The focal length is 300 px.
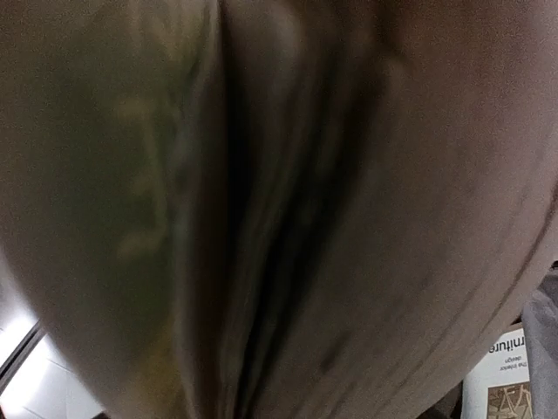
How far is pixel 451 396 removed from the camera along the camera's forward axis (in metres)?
0.288

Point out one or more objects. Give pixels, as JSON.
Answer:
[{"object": "green book", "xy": [131, 218]}]

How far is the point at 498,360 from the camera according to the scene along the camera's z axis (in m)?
0.267
